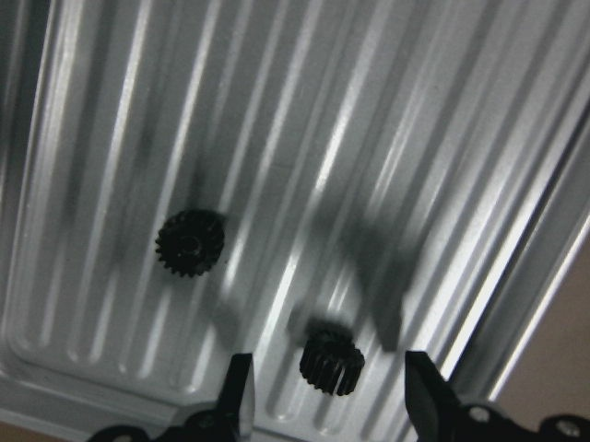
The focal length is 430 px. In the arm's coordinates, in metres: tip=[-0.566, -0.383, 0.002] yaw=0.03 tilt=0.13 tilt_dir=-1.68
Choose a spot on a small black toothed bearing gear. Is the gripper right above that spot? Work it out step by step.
Small black toothed bearing gear: pixel (189, 241)
Going straight down, the gripper lands at: (329, 378)
Gap right in the image ≈ -0.047 m
Gap up in the image ≈ 0.055 m
Image right, in the arm's axes = (cos(yaw), sin(yaw)) = (cos(0.03), sin(0.03)) = (1.000, 0.030)
Image up, in the arm's axes = (-sin(yaw), cos(yaw)) = (-0.030, 1.000)
Move = gap right * image right + gap up * image up = -0.047 * (1.000, 0.030) + 0.055 * (-0.030, 1.000) = (-0.049, 0.054) m
New position = tip + move = (-0.566, -0.383) + (-0.049, 0.054) = (-0.615, -0.329) m
Distance to move = sqrt((-0.049)^2 + 0.054^2) = 0.073 m
Lined up (within 0.02 m)? 0.073 >= 0.02, so no
